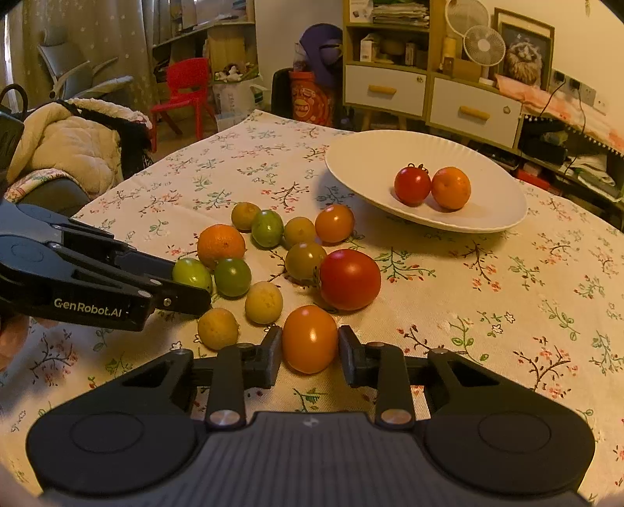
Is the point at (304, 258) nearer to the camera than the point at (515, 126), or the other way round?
The point at (304, 258)
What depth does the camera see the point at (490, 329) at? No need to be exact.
Approx. 16 centimetres
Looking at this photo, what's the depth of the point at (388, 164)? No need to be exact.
Approx. 31 centimetres
